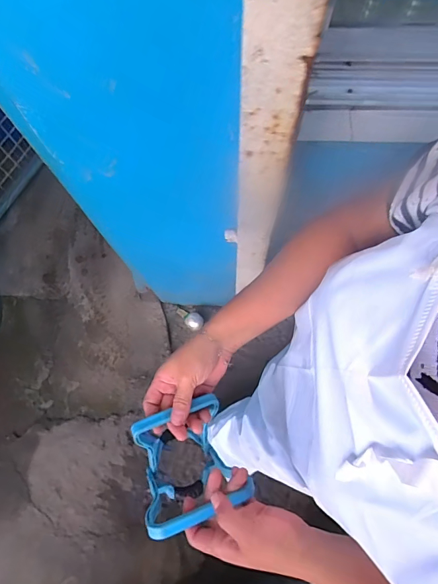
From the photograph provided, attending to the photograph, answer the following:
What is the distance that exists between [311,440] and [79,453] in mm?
1262

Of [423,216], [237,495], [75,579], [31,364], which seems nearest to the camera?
[423,216]

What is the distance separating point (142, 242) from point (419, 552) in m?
0.832

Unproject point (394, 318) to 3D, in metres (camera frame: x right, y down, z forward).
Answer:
(0.124, 0.019, 0.261)

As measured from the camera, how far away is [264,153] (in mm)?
427

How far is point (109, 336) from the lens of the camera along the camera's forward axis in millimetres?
1454

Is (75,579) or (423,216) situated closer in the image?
(423,216)

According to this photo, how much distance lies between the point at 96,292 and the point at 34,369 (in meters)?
0.382

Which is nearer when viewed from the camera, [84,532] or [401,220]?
[401,220]

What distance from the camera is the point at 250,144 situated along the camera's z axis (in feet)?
1.377

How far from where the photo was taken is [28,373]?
1.456 m

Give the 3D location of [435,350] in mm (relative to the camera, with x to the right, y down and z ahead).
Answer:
(135, 36, 231)

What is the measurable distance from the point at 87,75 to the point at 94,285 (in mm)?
1131

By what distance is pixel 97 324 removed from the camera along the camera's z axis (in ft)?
4.798

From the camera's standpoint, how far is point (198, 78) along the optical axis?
0.425 metres

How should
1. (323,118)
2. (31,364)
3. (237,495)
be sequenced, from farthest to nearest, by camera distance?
(31,364) > (323,118) > (237,495)

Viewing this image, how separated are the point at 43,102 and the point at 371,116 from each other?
1.622ft

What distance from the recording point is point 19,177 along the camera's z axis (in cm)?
149.5

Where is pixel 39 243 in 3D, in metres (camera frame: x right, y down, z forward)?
(-0.748, -0.203, 1.549)

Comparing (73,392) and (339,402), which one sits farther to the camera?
(73,392)

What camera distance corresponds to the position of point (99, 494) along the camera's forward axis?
1.325m

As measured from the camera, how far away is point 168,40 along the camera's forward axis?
1.258 ft

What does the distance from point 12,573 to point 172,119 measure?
1551 mm
